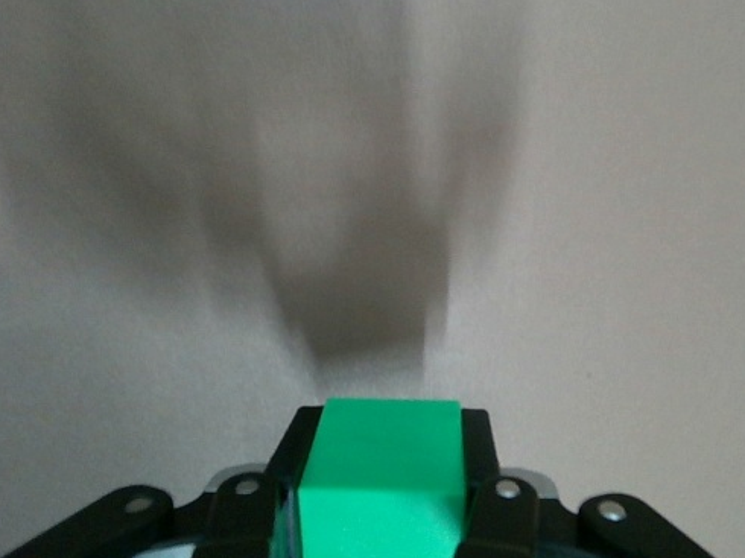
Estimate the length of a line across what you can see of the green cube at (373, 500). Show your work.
True size ≈ 3.4 cm
Opposite edges: (300, 500), (464, 500)
Size in pixels = 464 − 300 = 164 px
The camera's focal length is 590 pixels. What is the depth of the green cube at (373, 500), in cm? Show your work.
Depth = focal length × true size / size in pixels = 590 × 3.4 / 164 = 12.2 cm
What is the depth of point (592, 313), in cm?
19.5
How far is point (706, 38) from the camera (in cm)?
16.7
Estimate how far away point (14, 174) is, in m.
0.153
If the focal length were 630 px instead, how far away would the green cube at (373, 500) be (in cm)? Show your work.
Depth = focal length × true size / size in pixels = 630 × 3.4 / 164 = 13.1 cm
